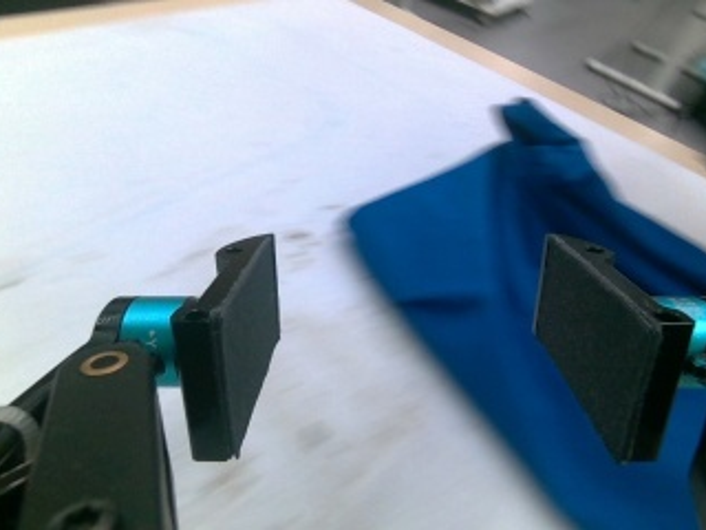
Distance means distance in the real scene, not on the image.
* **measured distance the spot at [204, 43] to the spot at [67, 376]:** 0.380m
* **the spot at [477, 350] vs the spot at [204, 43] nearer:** the spot at [477, 350]
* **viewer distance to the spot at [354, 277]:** 0.233m
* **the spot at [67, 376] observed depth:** 0.066m
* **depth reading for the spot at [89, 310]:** 0.195m
